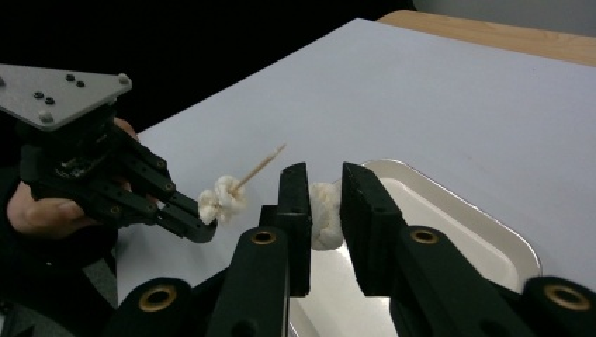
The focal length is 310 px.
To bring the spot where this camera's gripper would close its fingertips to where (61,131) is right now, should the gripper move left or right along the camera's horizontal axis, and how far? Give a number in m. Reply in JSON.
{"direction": "left", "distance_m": 0.150}

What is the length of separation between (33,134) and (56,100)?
33 mm

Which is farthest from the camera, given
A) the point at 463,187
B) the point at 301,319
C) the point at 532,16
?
the point at 532,16

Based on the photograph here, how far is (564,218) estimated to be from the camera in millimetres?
208

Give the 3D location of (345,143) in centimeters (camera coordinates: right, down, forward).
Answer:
(5.2, -2.6, 33.2)

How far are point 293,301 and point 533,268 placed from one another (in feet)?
0.50

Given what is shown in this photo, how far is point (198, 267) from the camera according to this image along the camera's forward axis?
27.1 cm

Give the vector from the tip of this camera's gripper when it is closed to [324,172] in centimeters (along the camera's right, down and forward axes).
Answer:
(1.8, -0.3, 19.9)

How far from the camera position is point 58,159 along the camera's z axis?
202 mm

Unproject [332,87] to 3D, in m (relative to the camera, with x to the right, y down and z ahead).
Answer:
(0.049, -0.112, 0.425)

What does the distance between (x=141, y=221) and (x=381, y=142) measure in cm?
23.1

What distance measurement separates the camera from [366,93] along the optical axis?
0.39 m

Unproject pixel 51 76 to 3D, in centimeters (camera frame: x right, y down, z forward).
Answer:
(-14.7, -5.5, 18.1)

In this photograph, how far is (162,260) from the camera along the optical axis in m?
0.29

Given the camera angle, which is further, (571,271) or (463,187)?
(463,187)

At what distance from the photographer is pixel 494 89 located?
12.70 inches

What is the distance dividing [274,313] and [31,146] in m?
0.24

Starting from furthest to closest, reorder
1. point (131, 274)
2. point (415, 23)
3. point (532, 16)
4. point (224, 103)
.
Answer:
point (532, 16) → point (415, 23) → point (224, 103) → point (131, 274)

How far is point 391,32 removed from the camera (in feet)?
1.62

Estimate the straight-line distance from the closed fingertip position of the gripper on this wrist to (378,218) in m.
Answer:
0.04

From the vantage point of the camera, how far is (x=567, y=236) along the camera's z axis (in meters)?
0.20

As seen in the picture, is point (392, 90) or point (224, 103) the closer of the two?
point (392, 90)

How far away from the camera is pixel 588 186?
8.65 inches

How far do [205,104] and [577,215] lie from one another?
1.544ft

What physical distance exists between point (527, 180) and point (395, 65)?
23.9cm

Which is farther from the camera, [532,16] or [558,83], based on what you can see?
[532,16]

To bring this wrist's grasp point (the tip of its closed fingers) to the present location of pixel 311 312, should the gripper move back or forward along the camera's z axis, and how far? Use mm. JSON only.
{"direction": "forward", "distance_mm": 99}
